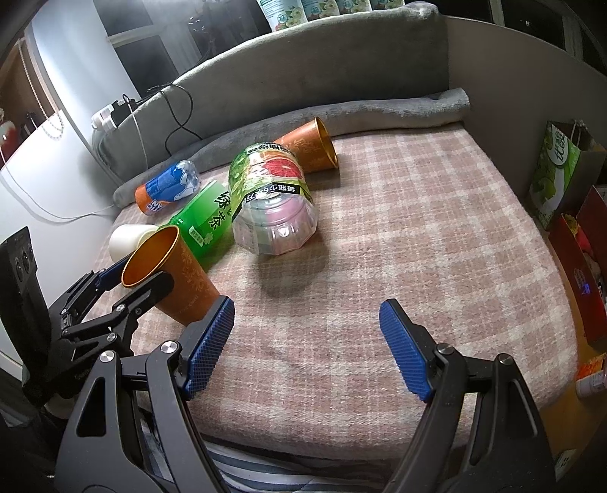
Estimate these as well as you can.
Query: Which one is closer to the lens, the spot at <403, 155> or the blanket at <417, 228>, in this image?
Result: I'd say the blanket at <417, 228>.
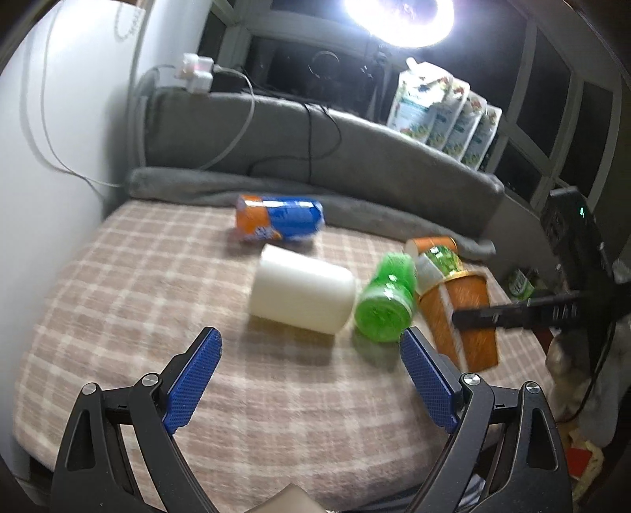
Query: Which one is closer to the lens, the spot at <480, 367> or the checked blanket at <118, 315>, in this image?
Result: I'd say the spot at <480, 367>.
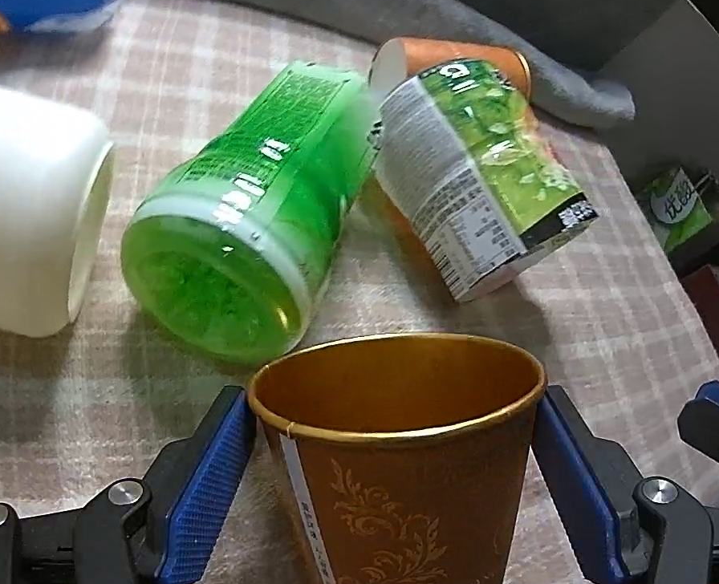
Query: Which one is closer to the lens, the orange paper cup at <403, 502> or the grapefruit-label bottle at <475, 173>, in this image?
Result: I'd say the orange paper cup.
